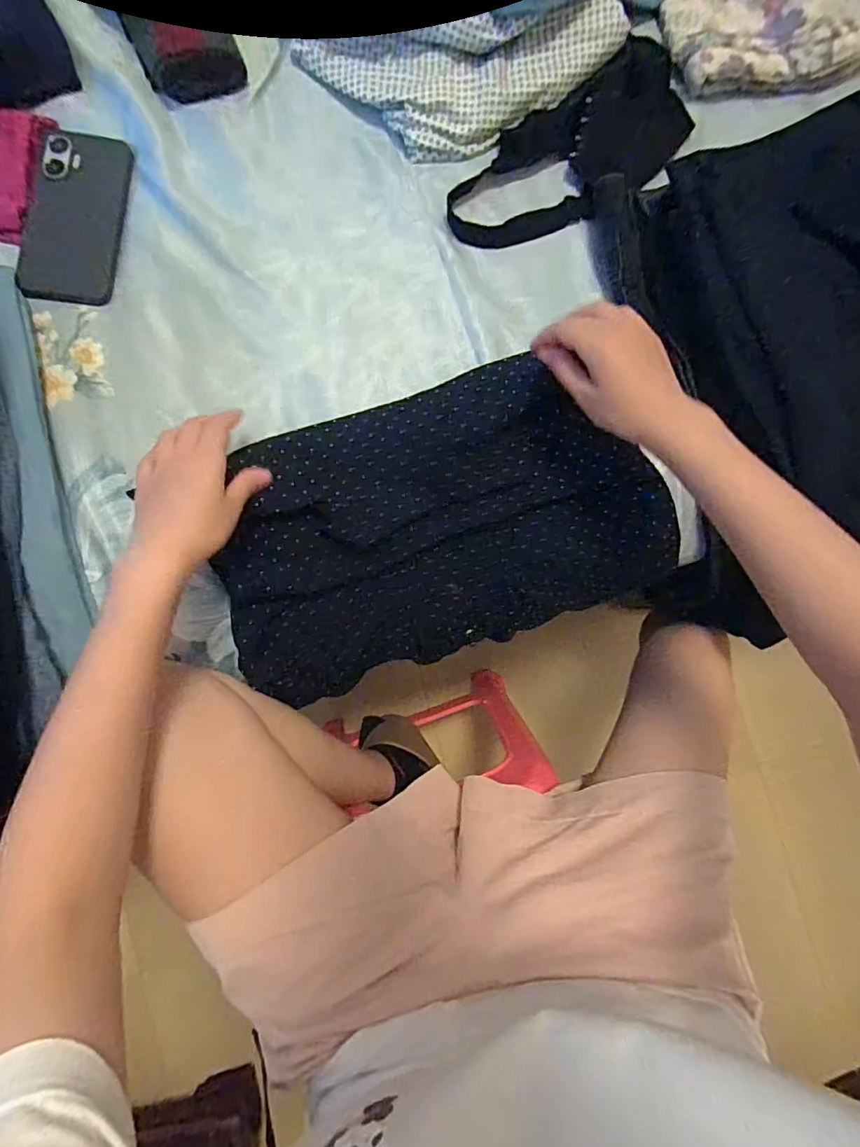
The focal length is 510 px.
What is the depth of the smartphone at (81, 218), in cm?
47.1
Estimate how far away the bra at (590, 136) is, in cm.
50.9
